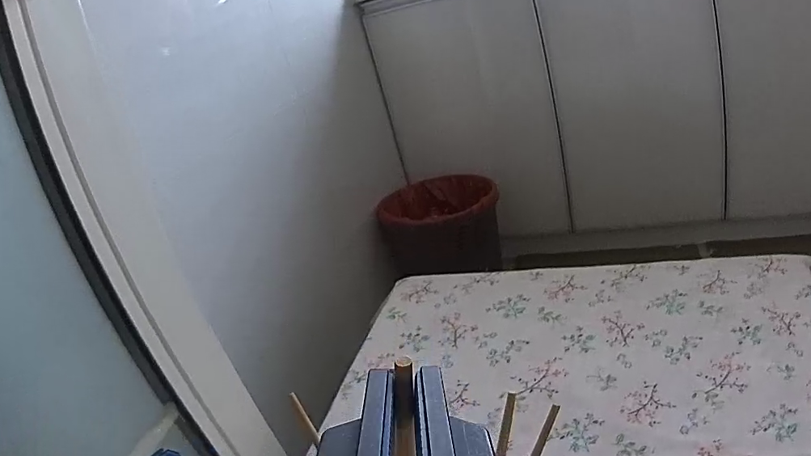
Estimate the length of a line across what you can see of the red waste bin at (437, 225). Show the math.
Physical span ≈ 23.6 cm
Edge pixels: (381, 229), (496, 221)
Apparent span = √((496 - 381)² + (229 - 221)²) = 115 px
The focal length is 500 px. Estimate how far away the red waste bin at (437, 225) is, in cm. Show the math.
Distance = focal length × physical span / apparent span = 500 × 23.6 / 115 = 102.6 cm
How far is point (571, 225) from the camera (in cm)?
117.8
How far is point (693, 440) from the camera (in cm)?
37.6
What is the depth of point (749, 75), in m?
0.850
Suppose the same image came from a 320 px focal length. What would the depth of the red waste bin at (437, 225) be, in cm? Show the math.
Distance = focal length × physical span / apparent span = 320 × 23.6 / 115 = 65.7 cm
